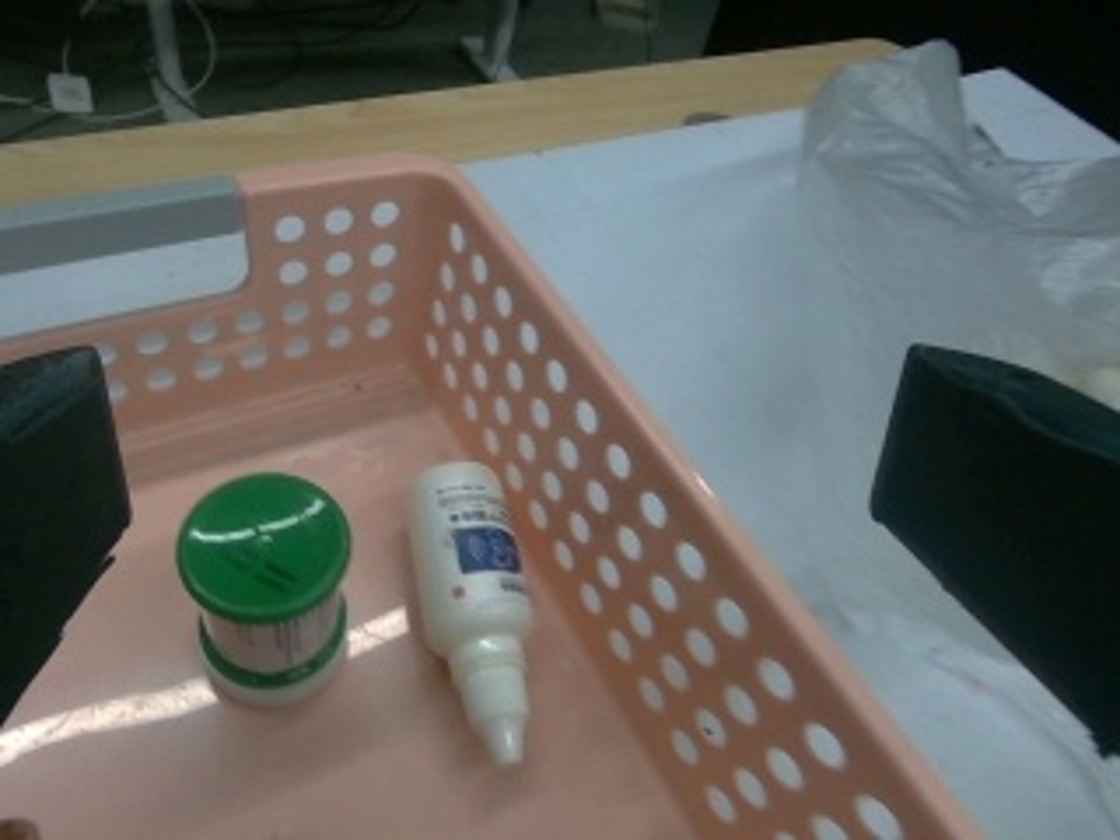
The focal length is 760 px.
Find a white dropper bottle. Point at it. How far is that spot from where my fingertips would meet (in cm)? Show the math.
Where the fingertips would meet: at (496, 387), depth ≈ 10.8 cm
White dropper bottle: at (474, 593), depth ≈ 20.1 cm
Forward = object depth - fingertip depth = 20.1 - 10.8 = 9.3 cm
Right of the fingertips ≈ -0.2 cm
Down from the fingertips ≈ 5.0 cm
Total distance = √(forward² + right² + down²) = √(9.3² + (-0.2)² + 5.0²) = 10.6 cm
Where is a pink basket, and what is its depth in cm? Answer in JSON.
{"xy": [631, 526], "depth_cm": 19.0}
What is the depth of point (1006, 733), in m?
0.23
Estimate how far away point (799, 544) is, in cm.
26.6
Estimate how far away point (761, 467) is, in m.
0.28
